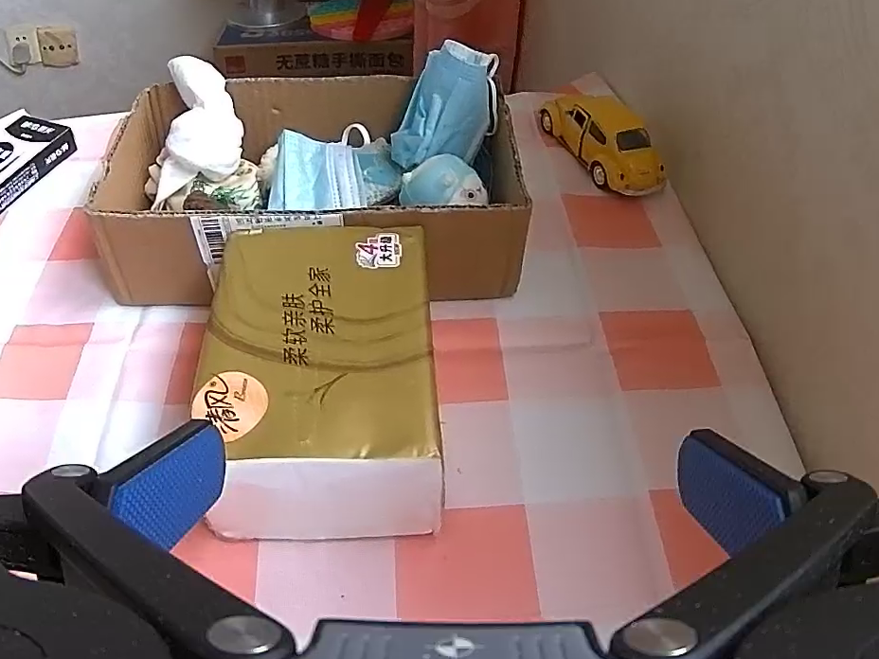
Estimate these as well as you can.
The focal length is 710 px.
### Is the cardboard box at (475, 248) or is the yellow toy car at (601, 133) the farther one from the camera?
For the cardboard box at (475, 248) versus the yellow toy car at (601, 133), the deeper object is the yellow toy car.

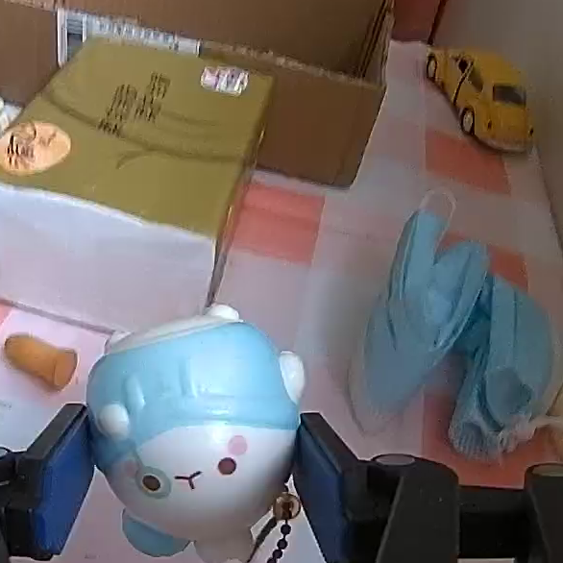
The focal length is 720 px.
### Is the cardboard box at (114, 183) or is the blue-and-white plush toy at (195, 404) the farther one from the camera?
For the cardboard box at (114, 183) versus the blue-and-white plush toy at (195, 404), the deeper object is the cardboard box.

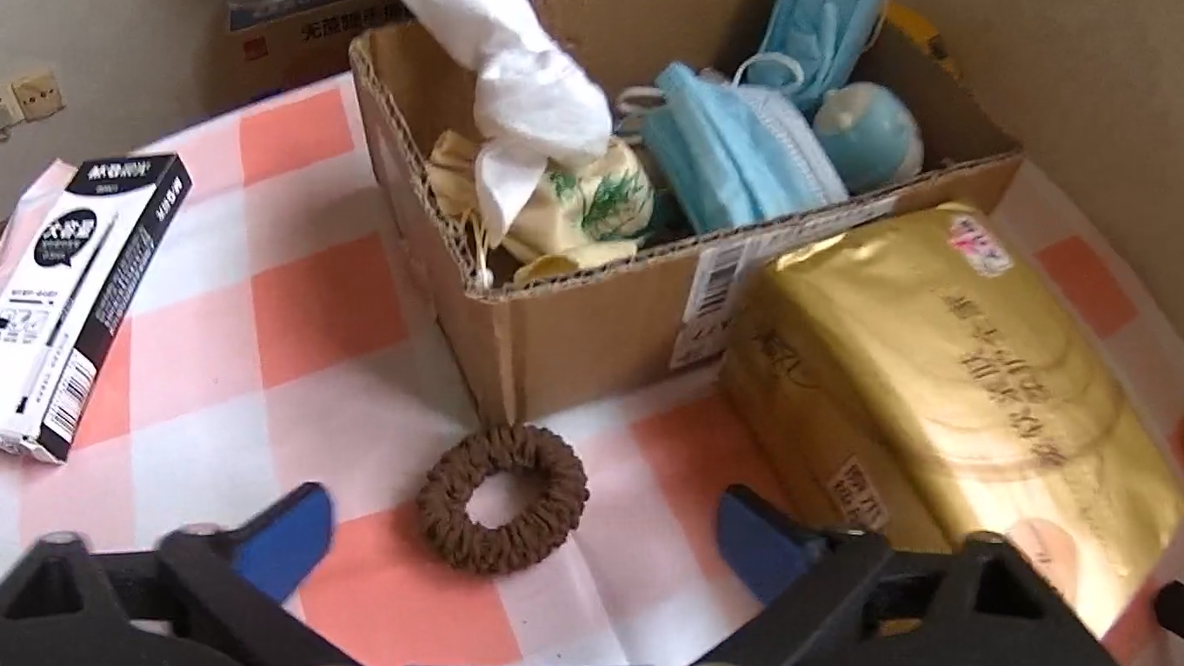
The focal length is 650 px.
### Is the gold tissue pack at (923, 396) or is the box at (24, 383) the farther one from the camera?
For the gold tissue pack at (923, 396) versus the box at (24, 383), the deeper object is the box.

